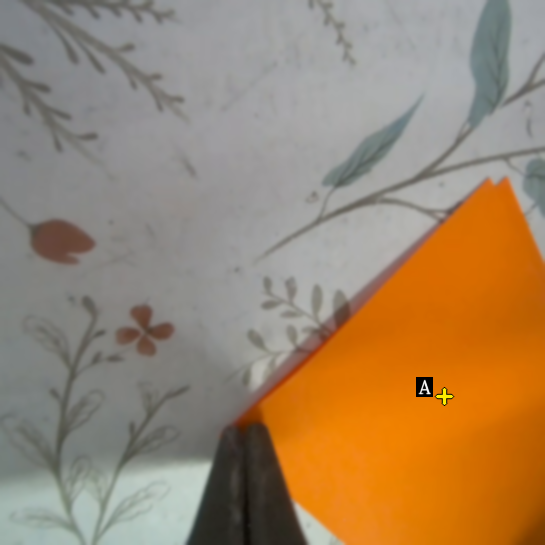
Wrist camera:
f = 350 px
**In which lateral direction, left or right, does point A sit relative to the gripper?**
right

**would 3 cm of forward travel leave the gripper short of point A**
no

